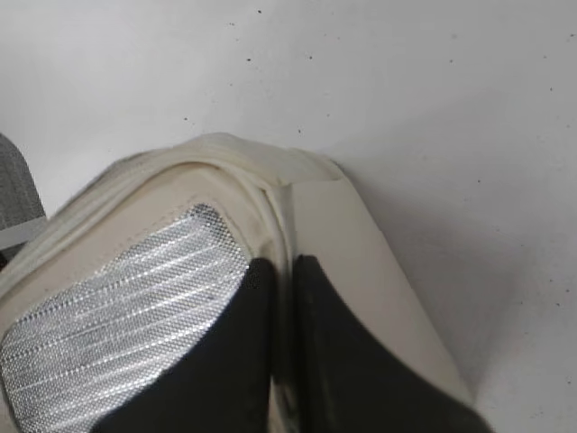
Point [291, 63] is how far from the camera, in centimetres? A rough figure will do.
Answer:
25
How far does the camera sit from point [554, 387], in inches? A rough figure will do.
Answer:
8
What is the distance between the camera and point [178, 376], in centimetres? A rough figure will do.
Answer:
7
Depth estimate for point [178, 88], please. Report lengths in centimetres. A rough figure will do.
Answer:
27
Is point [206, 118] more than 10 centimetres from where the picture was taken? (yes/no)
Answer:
Yes
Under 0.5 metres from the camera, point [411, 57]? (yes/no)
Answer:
Yes
